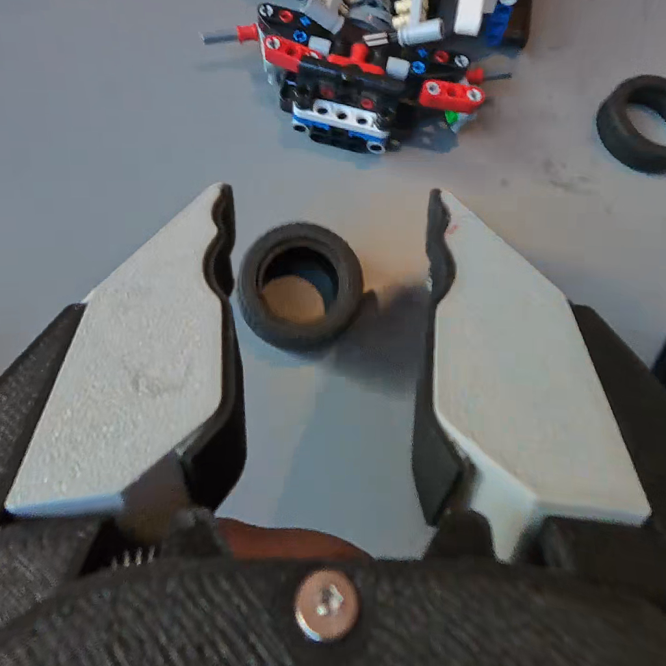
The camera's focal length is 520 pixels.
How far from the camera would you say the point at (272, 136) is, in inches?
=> 8.3 inches
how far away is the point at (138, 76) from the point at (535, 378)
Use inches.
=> 8.2 inches
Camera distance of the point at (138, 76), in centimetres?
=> 20.8 centimetres
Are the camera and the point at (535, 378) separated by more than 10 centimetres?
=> no
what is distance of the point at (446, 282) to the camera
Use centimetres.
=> 10.3 centimetres
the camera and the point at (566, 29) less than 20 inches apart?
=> yes
